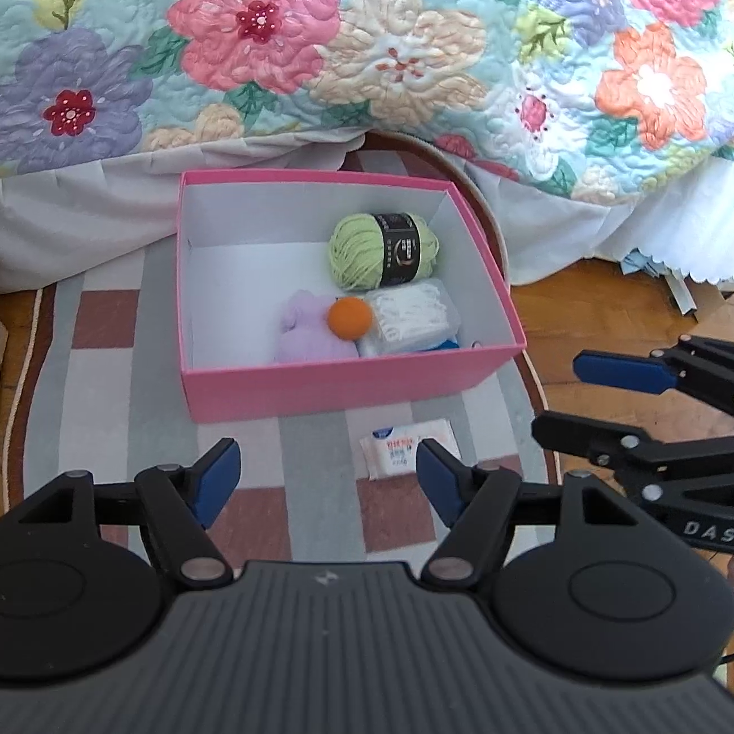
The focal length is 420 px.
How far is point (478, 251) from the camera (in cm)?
39.3
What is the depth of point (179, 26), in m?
0.282
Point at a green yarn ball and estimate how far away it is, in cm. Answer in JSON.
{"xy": [375, 252], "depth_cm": 40.5}
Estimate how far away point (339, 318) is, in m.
0.375
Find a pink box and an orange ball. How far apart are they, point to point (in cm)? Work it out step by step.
Pink box: pixel (349, 390), depth ≈ 34.4 cm
Orange ball: pixel (350, 318), depth ≈ 37.4 cm
Difference across the image ≈ 6.2 cm
Depth difference = 37.4 - 34.4 = 3.0 cm
Total distance = √(difference across the image² + depth difference²) = √(6.2² + 3.0²) = 6.9 cm
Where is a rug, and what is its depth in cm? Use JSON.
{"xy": [106, 396], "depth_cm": 34.6}
